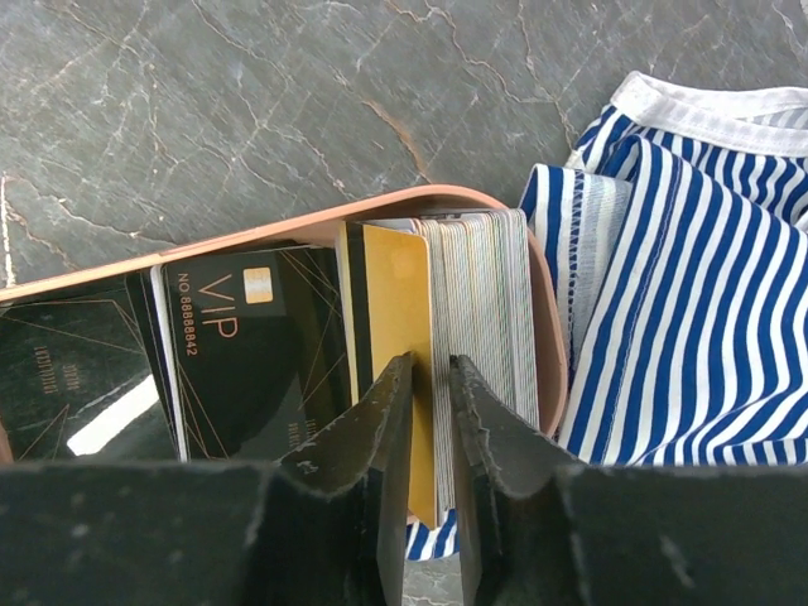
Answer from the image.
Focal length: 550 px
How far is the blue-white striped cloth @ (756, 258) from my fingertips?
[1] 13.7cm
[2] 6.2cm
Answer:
1
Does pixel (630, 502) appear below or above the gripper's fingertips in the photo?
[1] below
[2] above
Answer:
1
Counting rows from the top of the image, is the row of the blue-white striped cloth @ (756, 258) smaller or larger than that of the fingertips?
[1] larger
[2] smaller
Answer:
2
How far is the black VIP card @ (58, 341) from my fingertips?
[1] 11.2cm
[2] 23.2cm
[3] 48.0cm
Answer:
1
